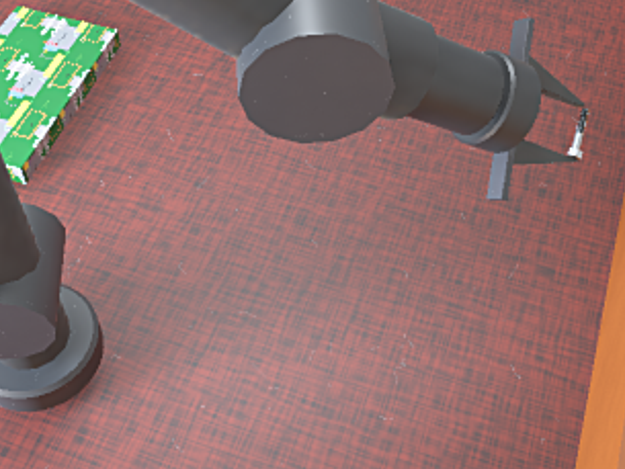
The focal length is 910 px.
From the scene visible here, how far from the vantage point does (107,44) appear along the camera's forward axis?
103.7cm

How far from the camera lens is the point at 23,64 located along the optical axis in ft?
3.33

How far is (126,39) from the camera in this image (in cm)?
107.6

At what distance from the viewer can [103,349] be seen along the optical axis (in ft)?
2.74

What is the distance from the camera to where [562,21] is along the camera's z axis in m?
1.10

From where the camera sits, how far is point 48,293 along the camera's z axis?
2.328 feet

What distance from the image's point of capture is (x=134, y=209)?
3.055 ft
